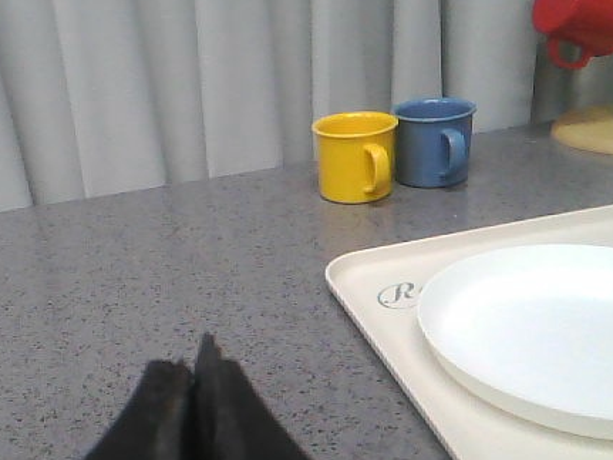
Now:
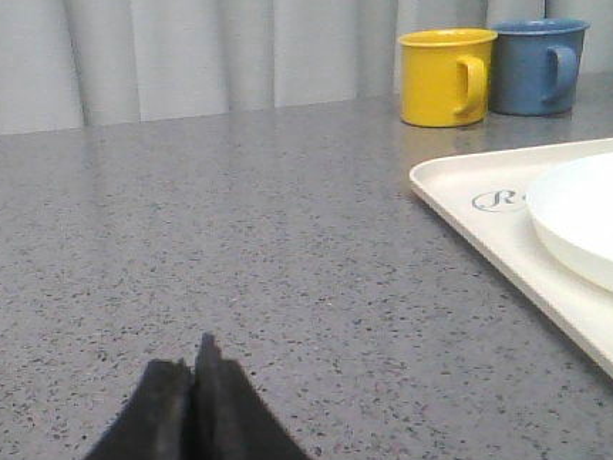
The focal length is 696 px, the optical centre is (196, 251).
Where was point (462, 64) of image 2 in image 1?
[368, 152]
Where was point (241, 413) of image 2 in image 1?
on the gripper
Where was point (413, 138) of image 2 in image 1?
[330, 217]
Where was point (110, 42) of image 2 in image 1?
[51, 125]
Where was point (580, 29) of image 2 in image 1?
[468, 114]
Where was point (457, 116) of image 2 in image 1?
[367, 194]
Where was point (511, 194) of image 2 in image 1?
[410, 287]
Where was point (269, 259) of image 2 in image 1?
hidden
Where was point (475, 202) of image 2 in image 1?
[380, 298]
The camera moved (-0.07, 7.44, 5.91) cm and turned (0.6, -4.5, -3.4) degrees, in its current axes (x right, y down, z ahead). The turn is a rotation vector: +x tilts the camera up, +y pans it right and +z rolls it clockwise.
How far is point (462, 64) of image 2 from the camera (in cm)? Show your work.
Match in image 1: (368, 152)
Lens distortion: small
With the camera's turn undone = (368, 152) rotated by (-0.6, 4.5, 3.4) degrees = (433, 169)
Parallax in y = 169 - 64 = 105 px
Pixels from centre = 169 - 251 = -82 px
Depth = (focal length * move down - pixels from centre * move ahead) / parallax = (696 * 7.44 - (-82) * 5.91) / 105 = (5178.24 - (-484.62)) / 105 = 5662.86 / 105 = 53.9 cm
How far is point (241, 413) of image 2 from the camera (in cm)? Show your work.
Match in image 1: it moves with the camera, so can't triangulate
Depth by eye ~ 9.7 cm
